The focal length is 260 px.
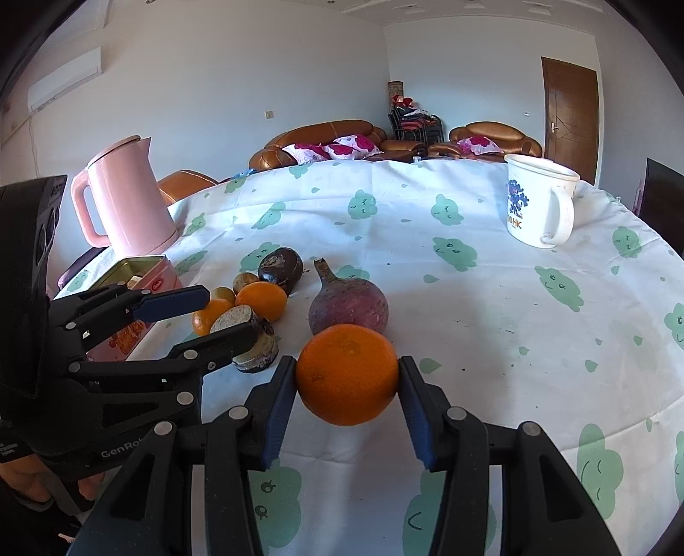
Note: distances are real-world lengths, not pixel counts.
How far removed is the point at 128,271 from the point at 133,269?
1.5 centimetres

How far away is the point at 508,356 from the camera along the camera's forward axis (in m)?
0.146

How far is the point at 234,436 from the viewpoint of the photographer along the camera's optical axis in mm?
61

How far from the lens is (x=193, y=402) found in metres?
0.080

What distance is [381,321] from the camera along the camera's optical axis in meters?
0.152

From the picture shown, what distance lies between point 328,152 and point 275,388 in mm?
2710

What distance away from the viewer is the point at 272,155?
2236 millimetres

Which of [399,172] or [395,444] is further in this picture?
[399,172]

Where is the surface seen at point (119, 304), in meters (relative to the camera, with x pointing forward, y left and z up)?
(0.115, 0.137, -0.006)

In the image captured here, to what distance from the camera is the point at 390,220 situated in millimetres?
327

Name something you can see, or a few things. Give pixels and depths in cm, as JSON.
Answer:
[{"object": "orange", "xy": [346, 373], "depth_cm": 9.9}]

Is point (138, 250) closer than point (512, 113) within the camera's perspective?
Yes

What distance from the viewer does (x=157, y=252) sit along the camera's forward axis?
37.8 centimetres

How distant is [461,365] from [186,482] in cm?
15.3

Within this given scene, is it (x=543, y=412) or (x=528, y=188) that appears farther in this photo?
(x=528, y=188)

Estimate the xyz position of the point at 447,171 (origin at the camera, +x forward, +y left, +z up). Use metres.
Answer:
(0.342, -0.154, 0.184)

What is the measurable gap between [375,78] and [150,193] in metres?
4.362

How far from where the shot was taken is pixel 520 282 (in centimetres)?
20.0
